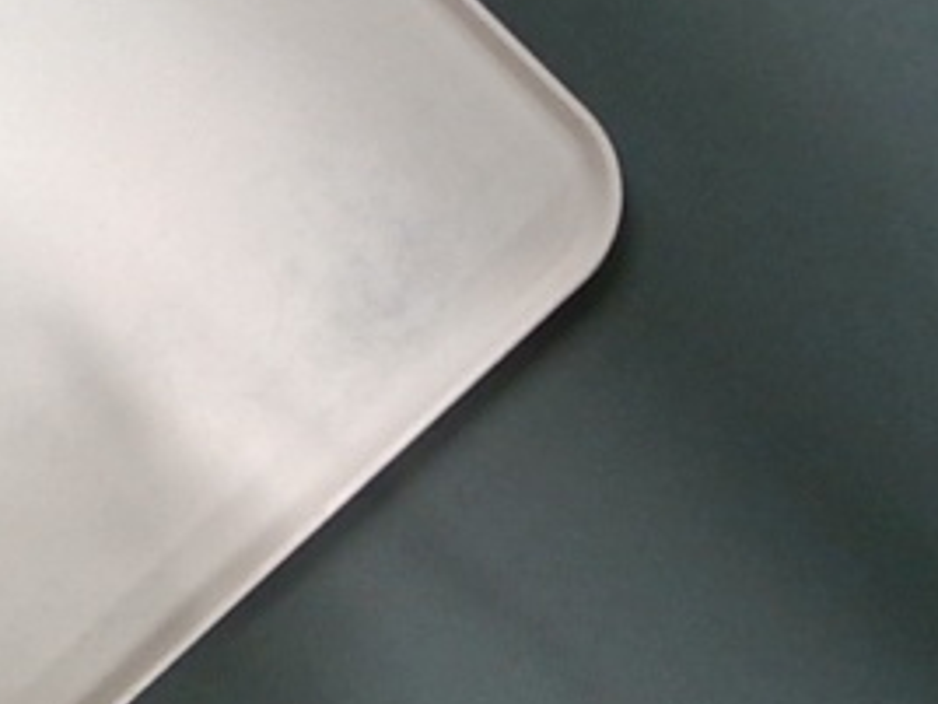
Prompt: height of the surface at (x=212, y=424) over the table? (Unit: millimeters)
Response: 0 millimetres

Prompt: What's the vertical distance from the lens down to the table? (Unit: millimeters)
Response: 395 millimetres

